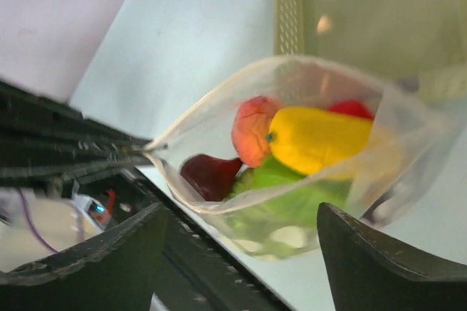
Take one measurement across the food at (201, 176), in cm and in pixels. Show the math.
Actual size ≈ 4.7 cm
Edge pixels: (181, 174), (233, 180)
Apparent size = √((233 - 181)² + (180 - 174)²) = 52 px
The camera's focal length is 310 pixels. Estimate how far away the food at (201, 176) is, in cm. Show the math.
Distance = focal length × actual size / apparent size = 310 × 4.7 / 52 = 28.0 cm
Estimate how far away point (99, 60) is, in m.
0.686
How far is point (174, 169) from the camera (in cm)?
26.6
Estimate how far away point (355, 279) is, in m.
0.097
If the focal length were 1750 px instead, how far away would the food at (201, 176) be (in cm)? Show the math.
Distance = focal length × actual size / apparent size = 1750 × 4.7 / 52 = 158.2 cm
